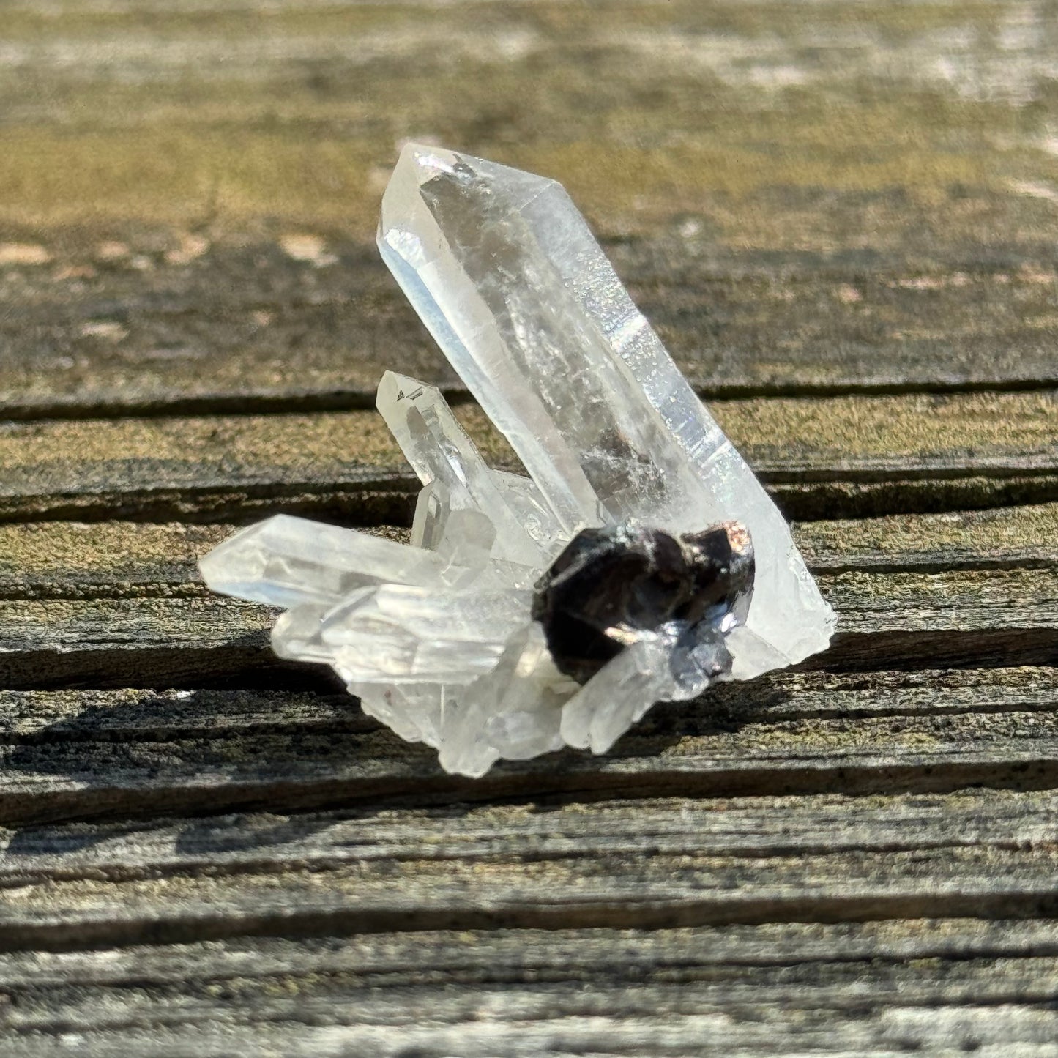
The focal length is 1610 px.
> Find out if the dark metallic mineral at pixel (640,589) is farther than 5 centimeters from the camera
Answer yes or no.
yes
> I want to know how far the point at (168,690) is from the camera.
9 centimeters
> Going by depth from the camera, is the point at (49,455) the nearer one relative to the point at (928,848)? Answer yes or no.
no
